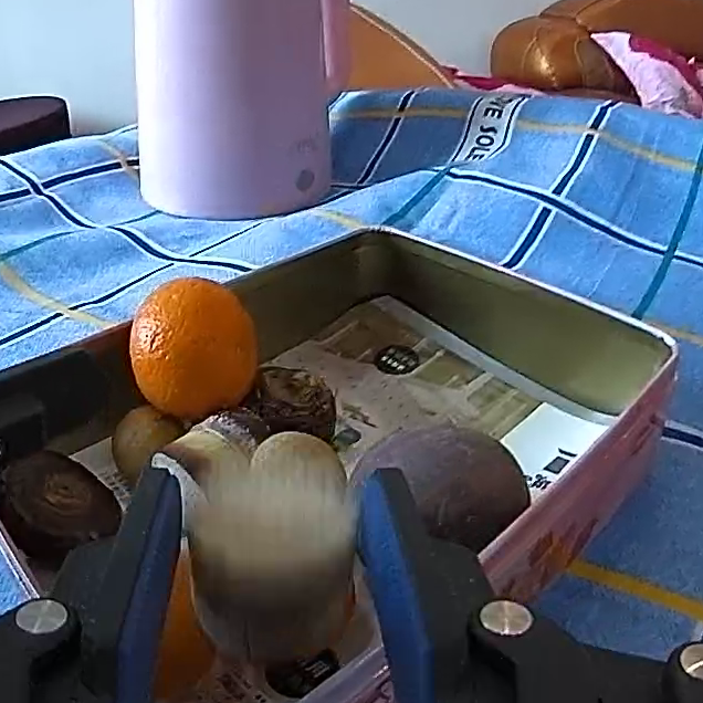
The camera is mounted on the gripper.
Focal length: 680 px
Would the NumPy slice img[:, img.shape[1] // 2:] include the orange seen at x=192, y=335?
no

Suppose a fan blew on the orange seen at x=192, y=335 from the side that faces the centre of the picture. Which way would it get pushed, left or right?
left

